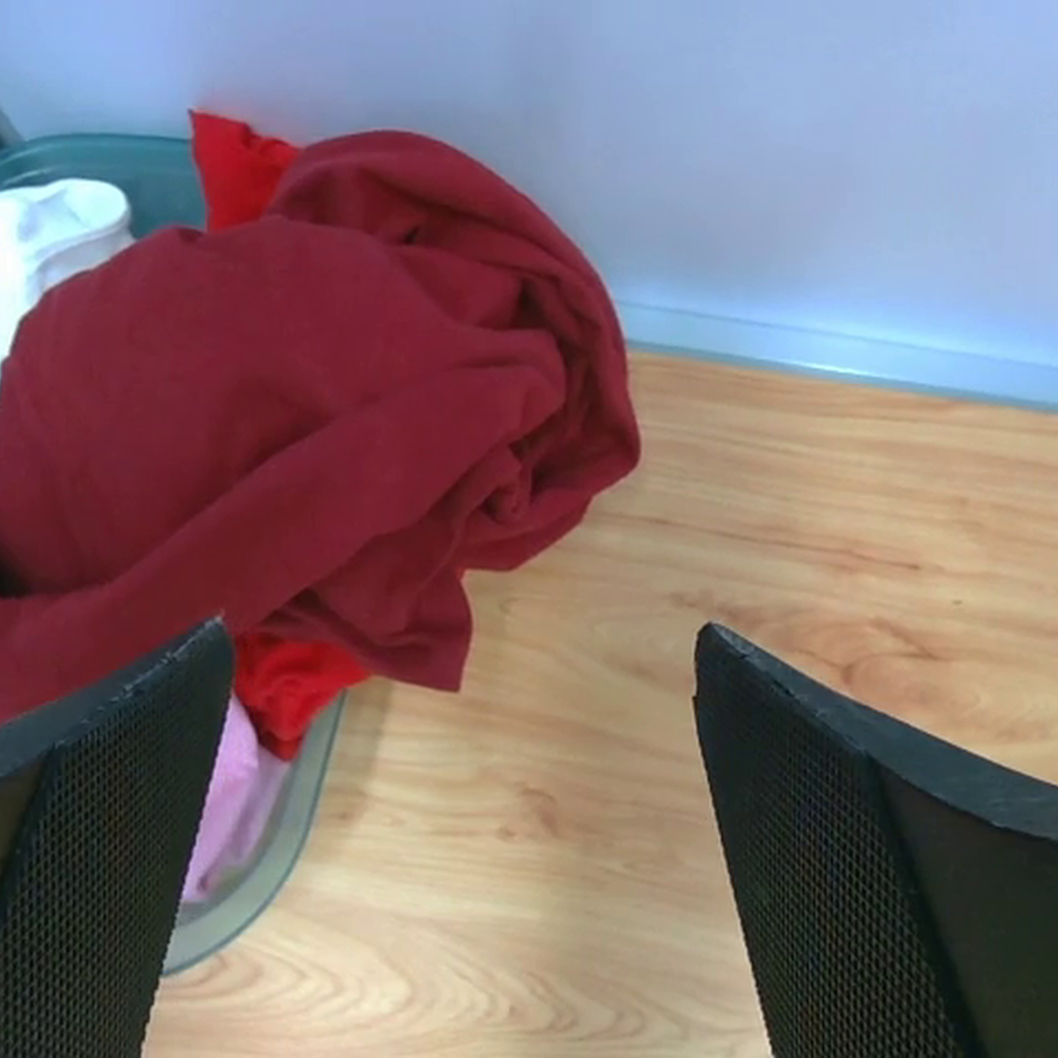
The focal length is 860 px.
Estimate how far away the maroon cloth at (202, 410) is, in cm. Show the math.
Actual size ~ 14.7 cm
Edges: (117, 256), (329, 640)
Apparent size = sqrt((329 - 117)**2 + (640 - 256)**2) = 439 px
Distance from the camera = focal length * actual size / apparent size = 860 * 14.7 / 439 = 28.8 cm
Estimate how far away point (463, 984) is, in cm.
37.2
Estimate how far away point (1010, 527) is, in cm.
42.3
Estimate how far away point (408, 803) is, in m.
0.394
